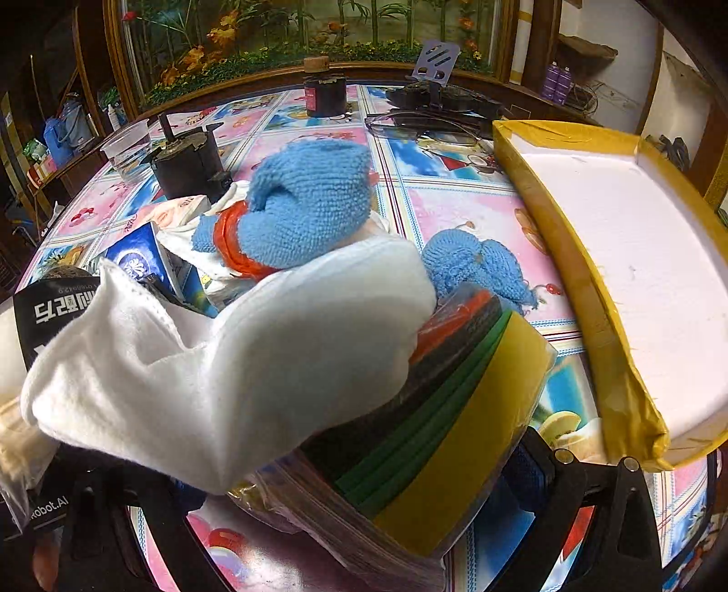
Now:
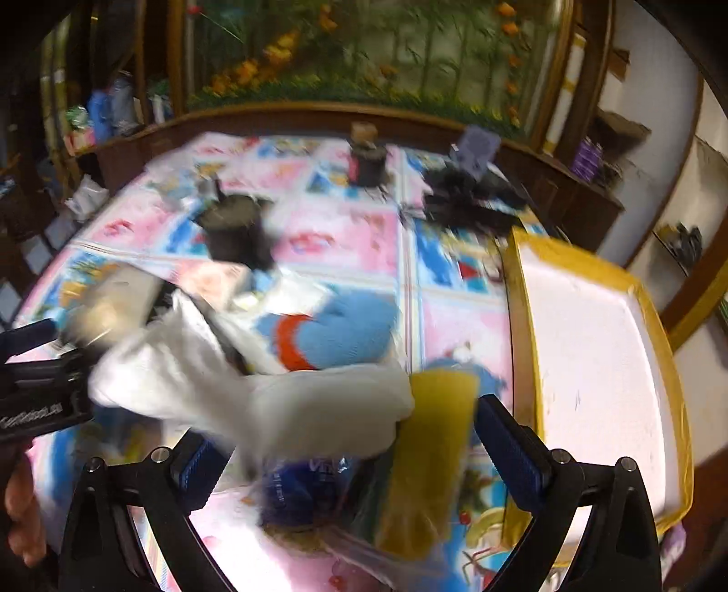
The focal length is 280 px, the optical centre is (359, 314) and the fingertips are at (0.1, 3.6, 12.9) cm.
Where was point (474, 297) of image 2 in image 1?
[465, 183]
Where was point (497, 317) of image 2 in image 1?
[498, 199]
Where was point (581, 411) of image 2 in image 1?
[640, 281]
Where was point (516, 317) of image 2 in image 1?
[528, 196]
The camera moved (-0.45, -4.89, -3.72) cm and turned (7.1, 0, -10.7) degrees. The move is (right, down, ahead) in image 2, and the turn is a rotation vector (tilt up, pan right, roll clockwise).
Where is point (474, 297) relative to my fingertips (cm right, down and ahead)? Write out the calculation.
In image 1: (465, 183)
Lens distortion: too large to triangulate
Depth ≈ 25.1 cm
Right of the camera ≈ 11.0 cm
Down from the camera ≈ -1.6 cm
From the fingertips = (right, down, depth) − fingertips = (11.0, -1.6, 25.1) − (0.1, 3.6, 12.9) = (10.9, -5.2, 12.2) cm
Would the fingertips close on that exact spot? no
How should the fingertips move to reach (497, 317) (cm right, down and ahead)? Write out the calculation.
In image 1: (498, 199)
Lens distortion: too large to triangulate
Depth ≈ 23.8 cm
Right of the camera ≈ 12.9 cm
Down from the camera ≈ 0.3 cm
From the fingertips = (right, down, depth) − fingertips = (12.9, 0.3, 23.8) − (0.1, 3.6, 12.9) = (12.8, -3.3, 10.9) cm
Would the fingertips close on that exact spot? no
